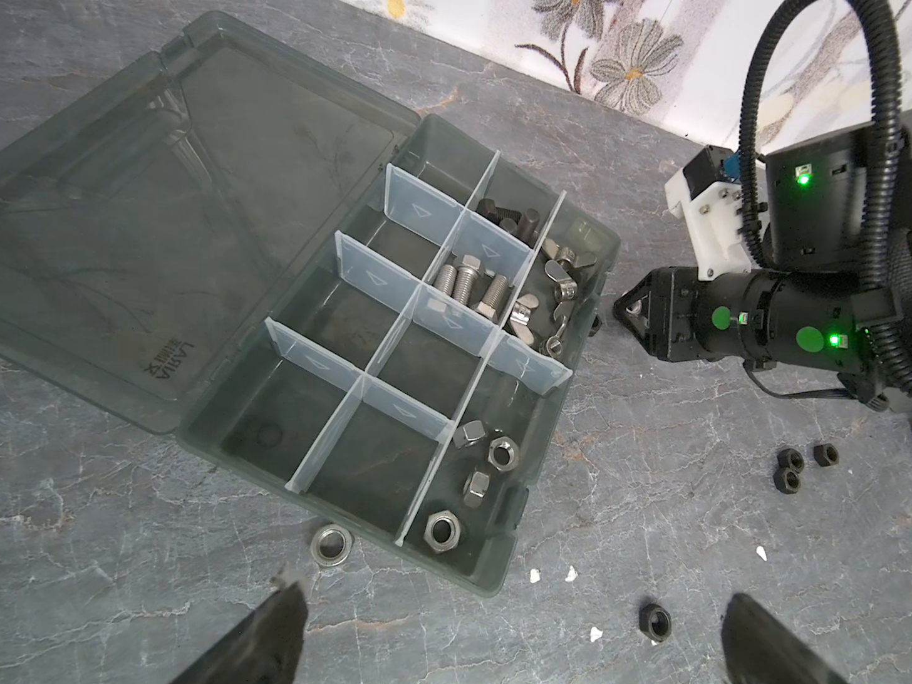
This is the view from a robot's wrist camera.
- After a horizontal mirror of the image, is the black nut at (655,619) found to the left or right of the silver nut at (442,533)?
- left
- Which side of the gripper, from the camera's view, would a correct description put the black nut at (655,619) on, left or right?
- right
